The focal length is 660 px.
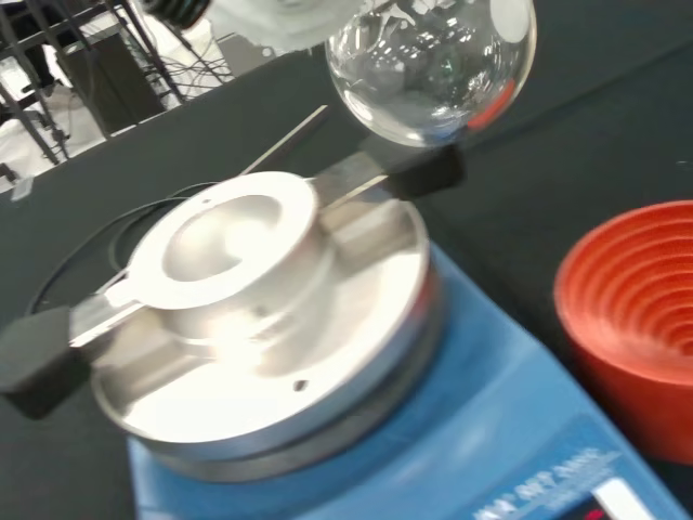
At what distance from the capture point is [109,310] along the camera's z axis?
246 mm

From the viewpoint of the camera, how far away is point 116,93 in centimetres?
265.2

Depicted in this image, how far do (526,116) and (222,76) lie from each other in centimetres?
243.9

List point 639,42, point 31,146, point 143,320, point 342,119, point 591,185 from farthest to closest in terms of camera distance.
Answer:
point 31,146 > point 342,119 > point 639,42 > point 591,185 > point 143,320

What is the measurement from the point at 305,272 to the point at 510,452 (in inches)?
3.54

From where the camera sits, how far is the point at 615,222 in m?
0.290

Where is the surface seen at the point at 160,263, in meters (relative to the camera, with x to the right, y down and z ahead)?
(-0.071, 0.001, 0.248)

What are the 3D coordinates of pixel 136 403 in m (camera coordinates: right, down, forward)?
(-0.075, 0.051, 0.236)

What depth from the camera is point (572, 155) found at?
41.6 cm

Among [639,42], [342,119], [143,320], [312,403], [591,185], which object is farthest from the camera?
[342,119]

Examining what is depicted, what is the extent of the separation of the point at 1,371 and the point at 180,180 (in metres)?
0.367

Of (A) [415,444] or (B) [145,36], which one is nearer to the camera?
(A) [415,444]

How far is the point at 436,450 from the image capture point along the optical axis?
220mm

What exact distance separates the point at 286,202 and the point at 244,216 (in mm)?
24

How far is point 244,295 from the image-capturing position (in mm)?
222

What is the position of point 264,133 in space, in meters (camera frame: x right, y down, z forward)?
(-0.076, -0.115, 0.595)

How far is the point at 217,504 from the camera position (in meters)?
0.233

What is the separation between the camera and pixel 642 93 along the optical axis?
438 mm

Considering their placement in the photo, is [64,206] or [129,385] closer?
[129,385]

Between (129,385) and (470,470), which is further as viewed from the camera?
(129,385)

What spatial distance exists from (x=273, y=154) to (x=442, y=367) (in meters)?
0.352

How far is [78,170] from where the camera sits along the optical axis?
68.3 cm

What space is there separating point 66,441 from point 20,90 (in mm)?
3254
